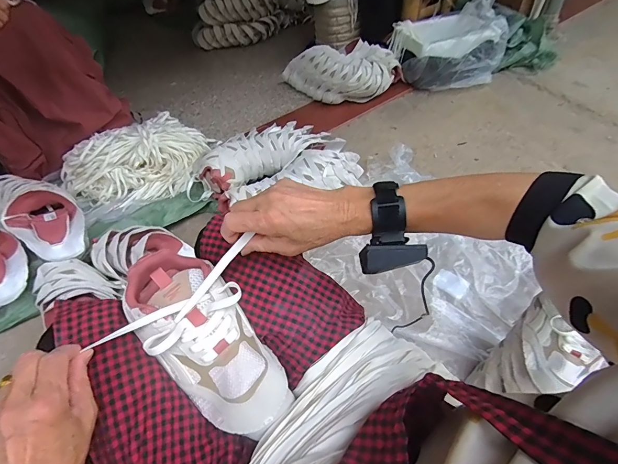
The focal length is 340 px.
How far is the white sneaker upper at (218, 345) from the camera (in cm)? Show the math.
Opposite edges: (138, 259), (278, 418)
True size ≈ 23.5 cm
Size in pixels = √((278 − 138)² + (418 − 259)²) = 212 px
Distance from the camera = focal length × true size ÷ size in pixels = 340 × 23.5 ÷ 212 = 37.7 cm
